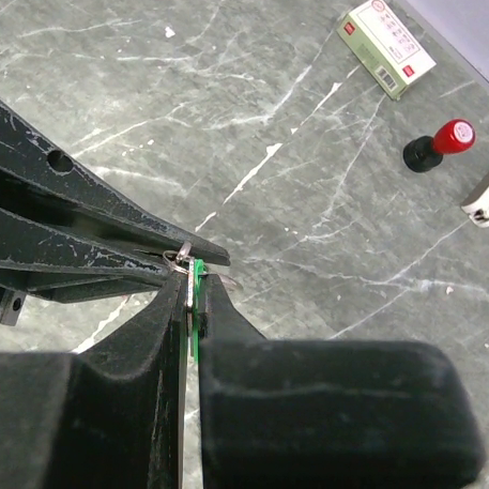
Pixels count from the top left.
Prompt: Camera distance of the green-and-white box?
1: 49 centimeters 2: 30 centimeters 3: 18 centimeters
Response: 1

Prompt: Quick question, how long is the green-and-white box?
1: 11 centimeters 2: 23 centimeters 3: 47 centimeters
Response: 1

